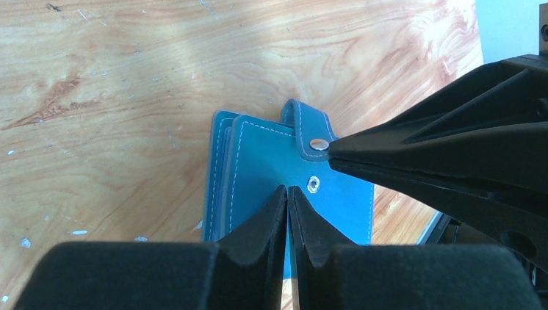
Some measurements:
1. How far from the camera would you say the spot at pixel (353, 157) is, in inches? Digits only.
5.1
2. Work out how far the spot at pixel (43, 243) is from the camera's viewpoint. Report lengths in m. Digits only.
0.102
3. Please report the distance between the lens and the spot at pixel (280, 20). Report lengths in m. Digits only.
0.173
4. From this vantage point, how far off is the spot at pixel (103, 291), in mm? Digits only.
32
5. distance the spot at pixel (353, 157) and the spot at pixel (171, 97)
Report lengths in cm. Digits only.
7.9
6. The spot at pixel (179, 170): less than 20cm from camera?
Yes
